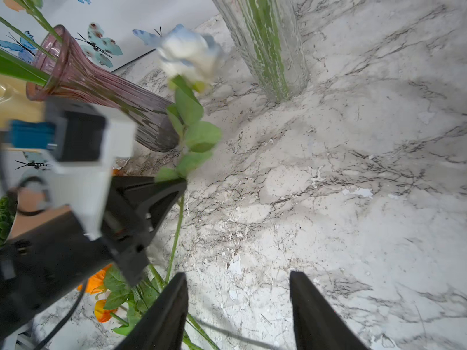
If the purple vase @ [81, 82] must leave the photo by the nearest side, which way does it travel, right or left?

Left

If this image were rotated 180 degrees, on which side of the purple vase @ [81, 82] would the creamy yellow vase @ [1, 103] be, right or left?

Right

